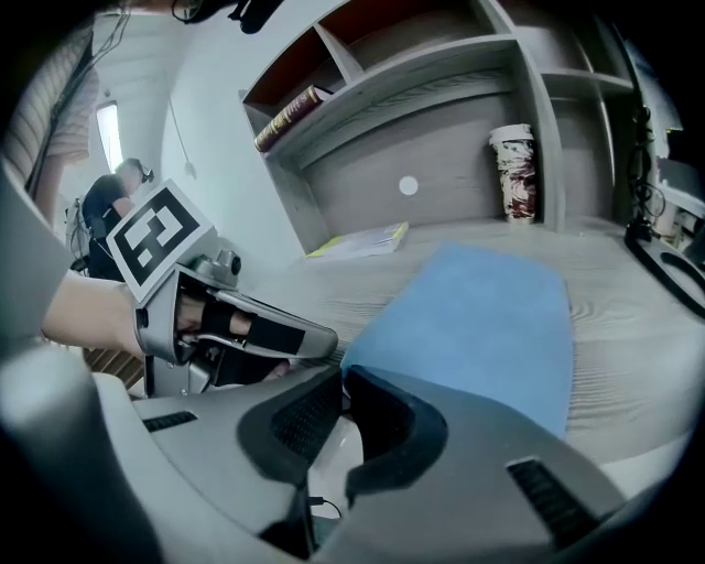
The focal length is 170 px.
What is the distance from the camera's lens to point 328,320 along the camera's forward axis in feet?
0.66

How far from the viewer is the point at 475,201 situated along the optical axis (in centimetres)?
31.3

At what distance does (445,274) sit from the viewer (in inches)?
7.39

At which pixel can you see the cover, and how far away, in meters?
(486, 320), 0.125 meters

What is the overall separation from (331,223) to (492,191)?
1.559 feet

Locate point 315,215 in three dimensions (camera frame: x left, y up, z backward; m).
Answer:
(0.118, 0.228, -0.525)

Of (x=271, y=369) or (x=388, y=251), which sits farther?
(x=388, y=251)

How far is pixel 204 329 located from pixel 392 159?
47.6 cm

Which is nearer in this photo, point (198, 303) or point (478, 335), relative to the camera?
point (198, 303)

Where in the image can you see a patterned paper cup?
(516, 172)

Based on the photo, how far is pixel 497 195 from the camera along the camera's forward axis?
0.909ft

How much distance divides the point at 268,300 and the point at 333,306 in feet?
0.62

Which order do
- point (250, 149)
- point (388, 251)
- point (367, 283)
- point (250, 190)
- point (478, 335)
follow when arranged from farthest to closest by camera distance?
point (250, 190)
point (250, 149)
point (388, 251)
point (367, 283)
point (478, 335)

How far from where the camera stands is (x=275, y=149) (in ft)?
1.11

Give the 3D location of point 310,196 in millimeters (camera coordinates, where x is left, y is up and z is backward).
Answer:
(135, 287, -503)

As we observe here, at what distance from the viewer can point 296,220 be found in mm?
468

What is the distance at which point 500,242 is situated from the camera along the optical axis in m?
0.21

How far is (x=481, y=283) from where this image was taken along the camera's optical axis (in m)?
0.15

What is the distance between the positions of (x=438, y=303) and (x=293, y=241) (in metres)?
0.46
